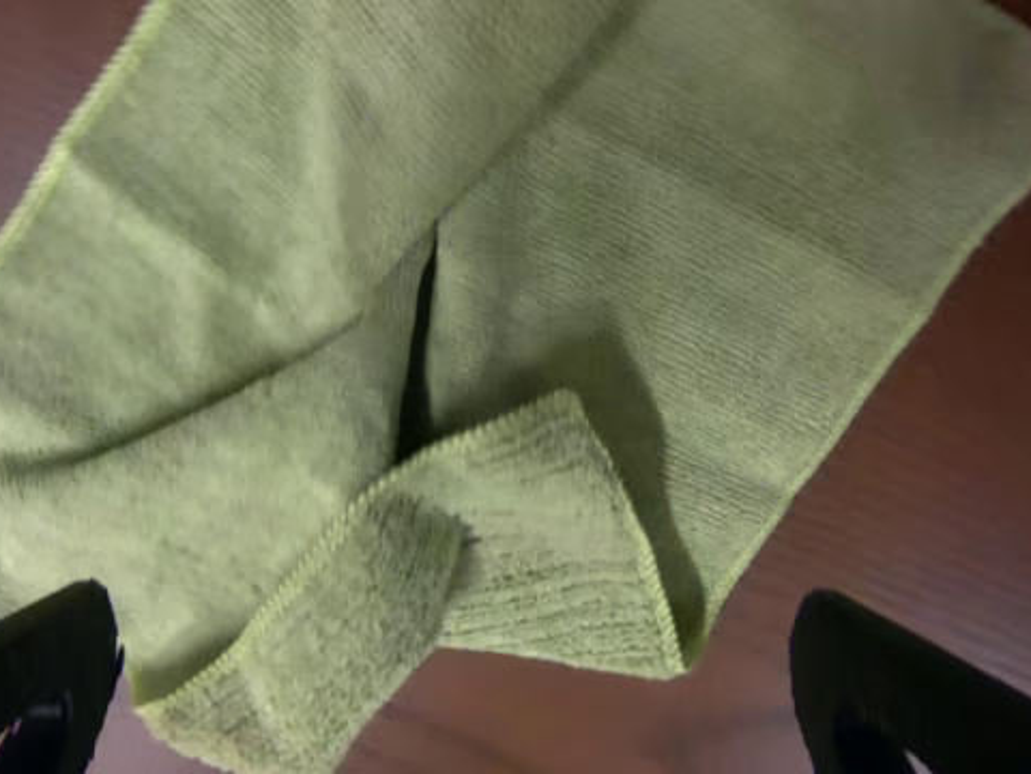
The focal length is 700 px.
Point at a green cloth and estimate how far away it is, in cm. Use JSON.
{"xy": [701, 181], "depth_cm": 17.8}
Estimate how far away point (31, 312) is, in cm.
19.6
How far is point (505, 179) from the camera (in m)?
0.18
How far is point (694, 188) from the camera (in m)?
0.18
